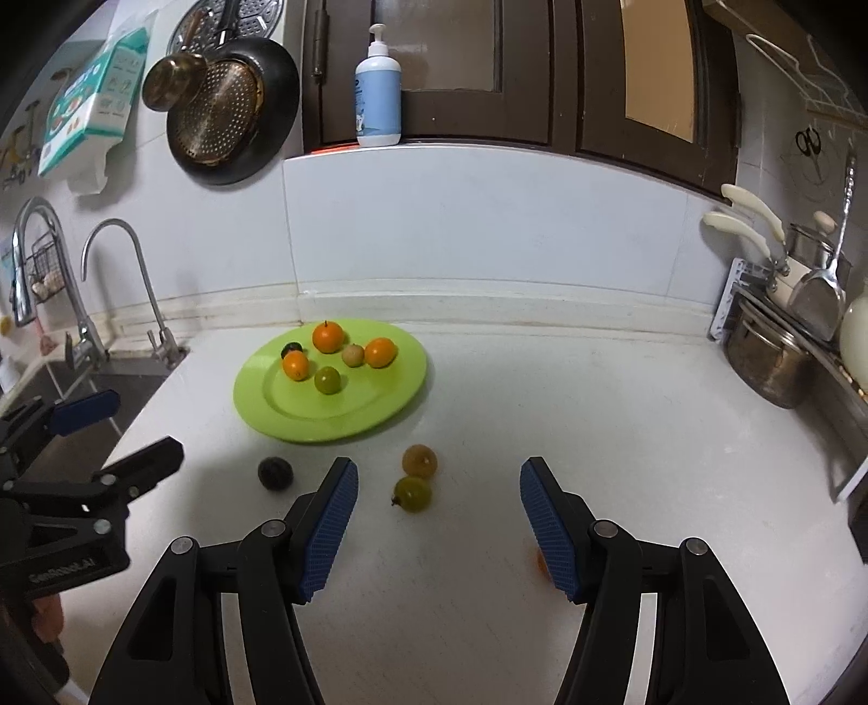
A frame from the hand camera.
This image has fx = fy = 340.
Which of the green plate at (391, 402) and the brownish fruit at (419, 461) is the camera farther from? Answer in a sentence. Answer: Between the green plate at (391, 402) and the brownish fruit at (419, 461), the greater distance from the camera belongs to the green plate.
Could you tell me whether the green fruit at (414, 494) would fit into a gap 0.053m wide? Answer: Yes.
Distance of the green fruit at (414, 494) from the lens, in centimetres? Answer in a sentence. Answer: Looking through the camera, the green fruit at (414, 494) is about 22.7cm away.
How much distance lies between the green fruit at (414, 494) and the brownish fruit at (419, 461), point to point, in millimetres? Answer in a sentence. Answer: The distance separating the green fruit at (414, 494) and the brownish fruit at (419, 461) is roughly 30mm.
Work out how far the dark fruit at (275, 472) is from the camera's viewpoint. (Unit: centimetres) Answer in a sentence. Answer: From the lens, the dark fruit at (275, 472) is about 23.6cm away.
